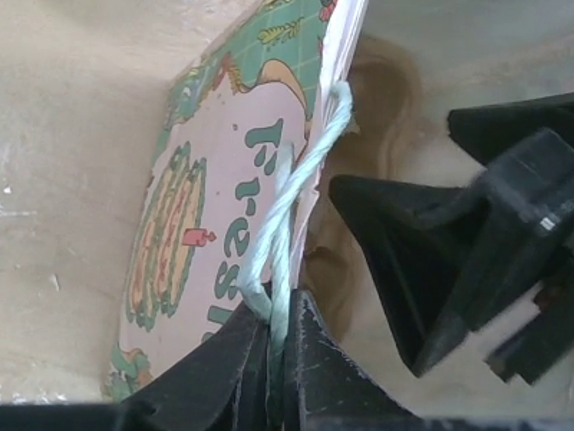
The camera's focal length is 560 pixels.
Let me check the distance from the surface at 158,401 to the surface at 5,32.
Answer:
~0.320 m
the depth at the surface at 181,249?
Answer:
~0.205 m
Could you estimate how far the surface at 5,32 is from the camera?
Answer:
~0.328 m
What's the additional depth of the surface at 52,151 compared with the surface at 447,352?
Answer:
~0.164 m
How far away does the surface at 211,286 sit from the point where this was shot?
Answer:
~0.174 m
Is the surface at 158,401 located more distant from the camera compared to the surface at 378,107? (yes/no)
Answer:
No
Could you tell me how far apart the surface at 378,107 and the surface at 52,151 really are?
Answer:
~0.193 m
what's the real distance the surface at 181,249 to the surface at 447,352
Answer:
~0.099 m
